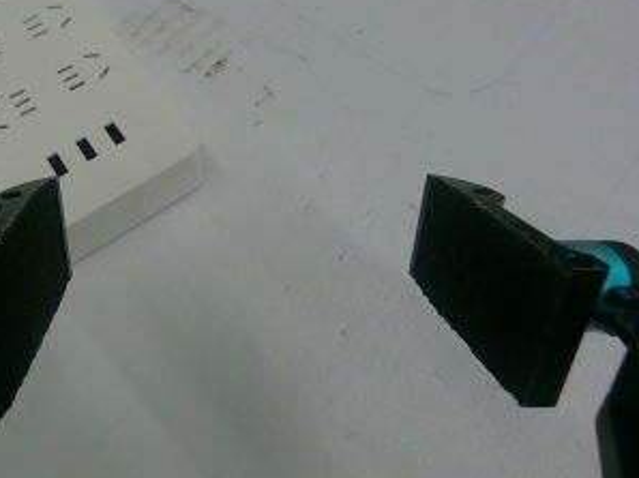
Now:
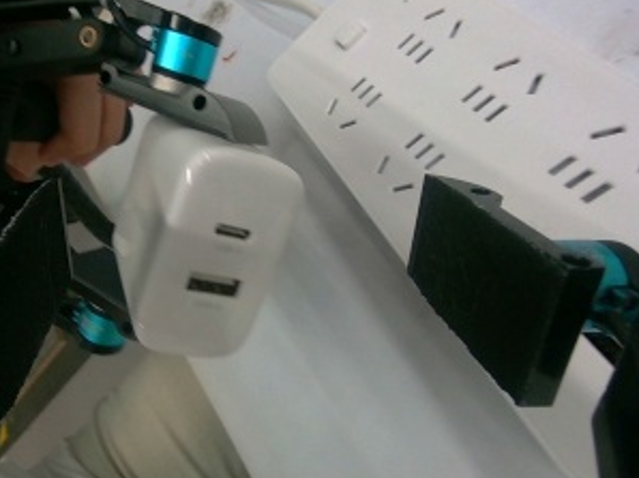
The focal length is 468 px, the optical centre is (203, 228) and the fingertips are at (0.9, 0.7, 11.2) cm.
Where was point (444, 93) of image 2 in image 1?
[13, 15]
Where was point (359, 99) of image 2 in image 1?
out of view
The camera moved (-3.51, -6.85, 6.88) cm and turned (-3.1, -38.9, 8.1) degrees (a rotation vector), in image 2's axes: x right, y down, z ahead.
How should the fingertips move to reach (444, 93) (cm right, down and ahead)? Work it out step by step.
Same point in image 1: (13, 15)
Lens distortion: small
Without the rotation = (13, 15) rotated by (3.1, 38.9, -8.1) degrees = (313, 1)
Parallax in x = 313 - 444 = -131 px
Pixels from centre = 313 - 203 = 110 px
Depth = (focal length × move right - pixels from centre × move ahead) / parallax = (468 × (-3.51) - 110 × 6.88) / (-131) = (-1642.68 - 756.8) / (-131) = -2399.48 / (-131) = 18.3 cm
Right of the camera = (x - centre x) × depth / focal length = (444 - 203) × 18.3 / 468 = 9.4 cm
Down from the camera = (y - centre y) × depth / focal length = (93 - 228) × 18.3 / 468 = -5.3 cm
From the fingertips = (right, down, depth) - fingertips = (9.4, -5.3, 18.3) - (0.9, 0.7, 11.2) = (8.5, -6.0, 7.1) cm
Would closing now pinch that exact spot? no
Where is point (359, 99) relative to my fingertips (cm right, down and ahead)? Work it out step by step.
Same point in image 1: out of view, so can't triangulate
Depth by eye ≈ 20.3 cm
Right of the camera = (x - centre x) × depth / focal length = (359 - 203) × 20.3 / 468 = 6.8 cm
Down from the camera = (y - centre y) × depth / focal length = (99 - 228) × 20.3 / 468 = -5.6 cm
From the fingertips = (right, down, depth) - fingertips = (6.8, -5.6, 20.3) - (0.9, 0.7, 11.2) = (5.9, -6.3, 9.1) cm
Would closing now pinch that exact spot? no
